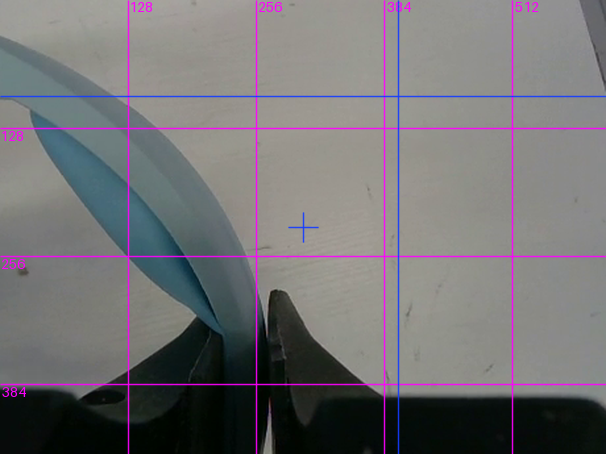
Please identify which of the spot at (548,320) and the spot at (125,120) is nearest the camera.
the spot at (125,120)
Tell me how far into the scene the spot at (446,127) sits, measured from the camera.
about 0.336 m
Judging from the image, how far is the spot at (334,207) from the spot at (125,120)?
about 0.225 m
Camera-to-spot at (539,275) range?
about 0.329 m
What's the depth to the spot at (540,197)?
about 0.336 m
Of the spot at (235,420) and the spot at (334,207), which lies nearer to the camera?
the spot at (235,420)
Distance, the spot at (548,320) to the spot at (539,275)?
about 0.028 m
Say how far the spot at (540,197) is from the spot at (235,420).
about 0.284 m
